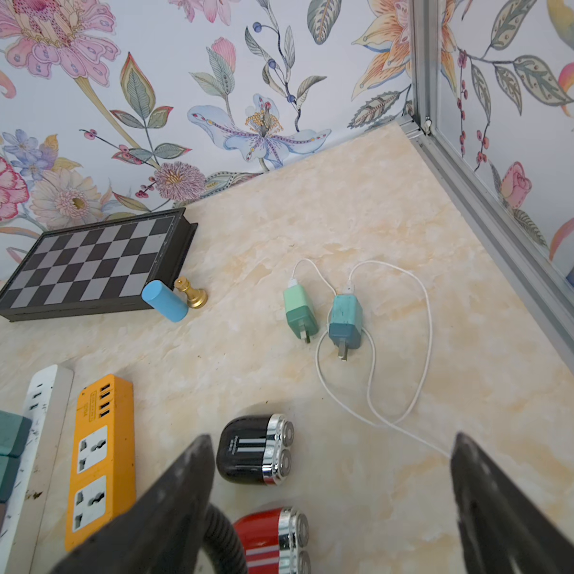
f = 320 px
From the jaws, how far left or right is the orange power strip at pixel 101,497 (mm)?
228 to the left
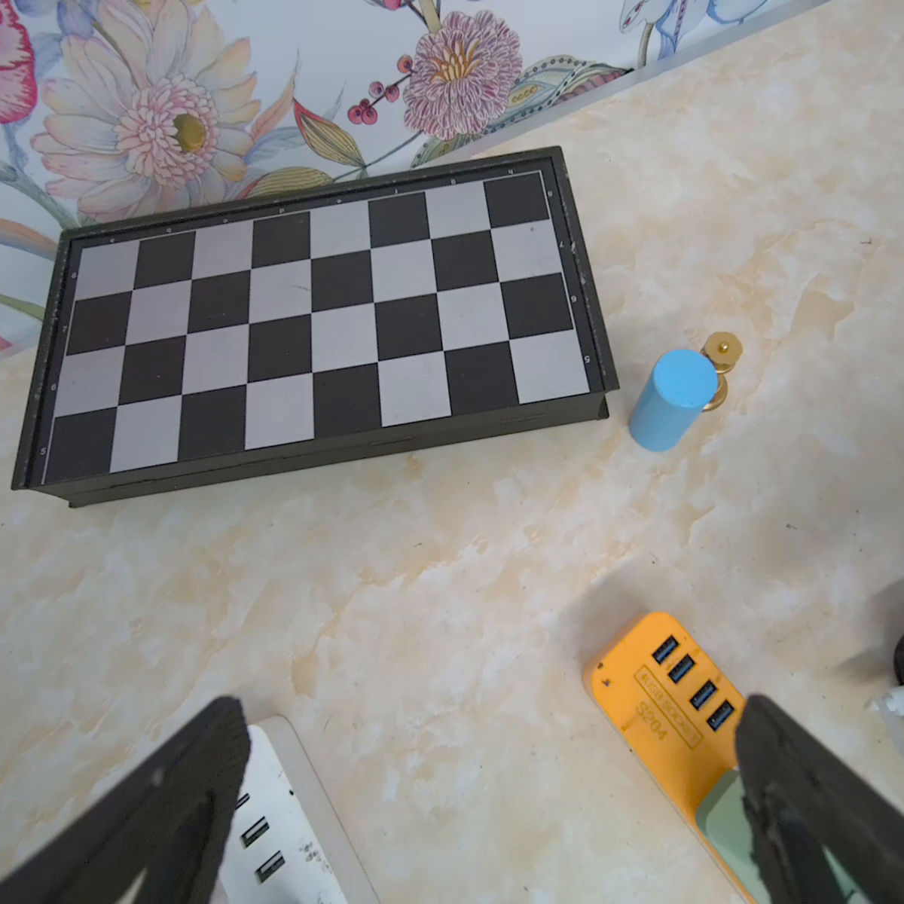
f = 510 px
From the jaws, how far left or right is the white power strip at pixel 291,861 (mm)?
84 to the left
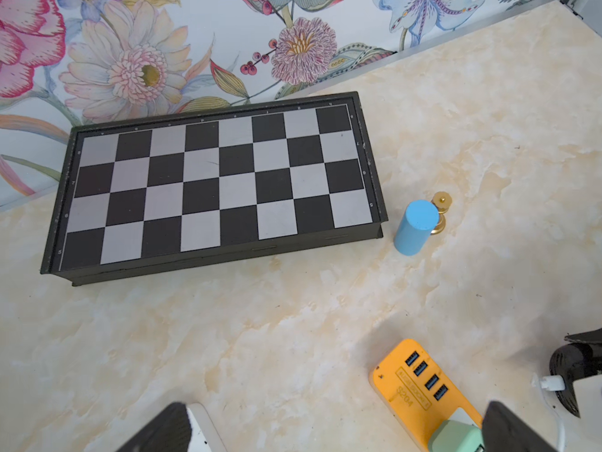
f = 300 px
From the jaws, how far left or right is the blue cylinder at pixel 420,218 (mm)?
73 to the right
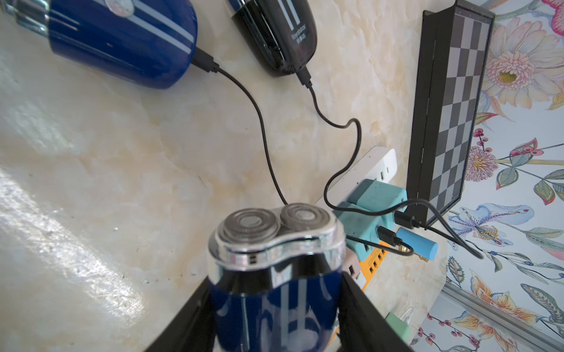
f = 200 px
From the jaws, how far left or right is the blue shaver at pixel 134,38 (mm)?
70 to the left
